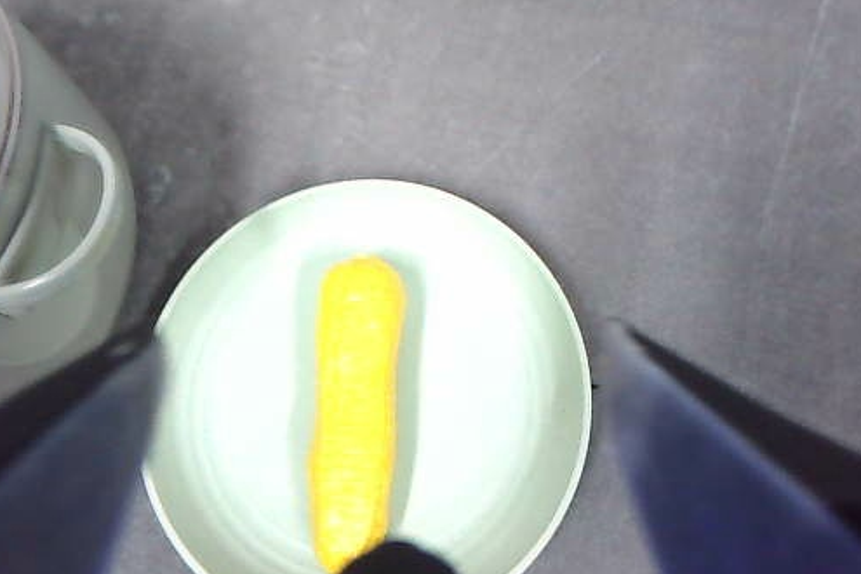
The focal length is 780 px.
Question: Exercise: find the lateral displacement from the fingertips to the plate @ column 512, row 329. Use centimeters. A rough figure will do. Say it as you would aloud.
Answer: right six centimetres

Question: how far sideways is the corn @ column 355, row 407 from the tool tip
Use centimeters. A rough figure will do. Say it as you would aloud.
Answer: left one centimetre

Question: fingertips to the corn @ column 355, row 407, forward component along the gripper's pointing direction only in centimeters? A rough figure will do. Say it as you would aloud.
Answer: sixteen centimetres

